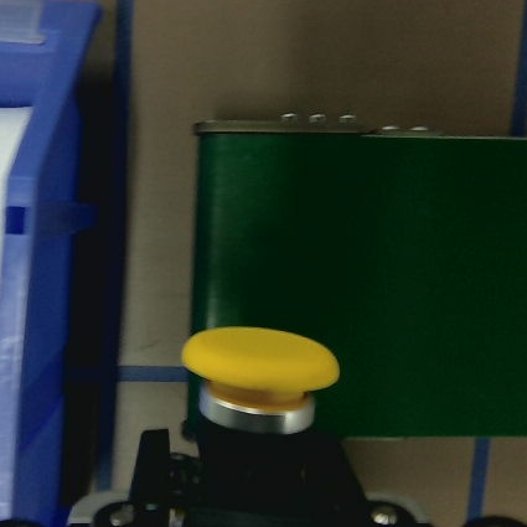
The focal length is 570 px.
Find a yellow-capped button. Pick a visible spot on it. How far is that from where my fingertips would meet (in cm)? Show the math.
Where the fingertips would meet: pixel (246, 464), depth ≈ 16.0 cm
Yellow-capped button: pixel (261, 367), depth ≈ 14.0 cm
Forward = object depth - fingertip depth = 14.0 - 16.0 = -2.0 cm
Right of the fingertips ≈ 0.2 cm
Down from the fingertips ≈ -3.1 cm
Distance = √(forward² + right² + down²) = √((-2.0)² + 0.2² + (-3.1)²) = 3.7 cm
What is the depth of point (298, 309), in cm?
28.8
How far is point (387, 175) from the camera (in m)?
0.281
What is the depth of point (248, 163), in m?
0.279
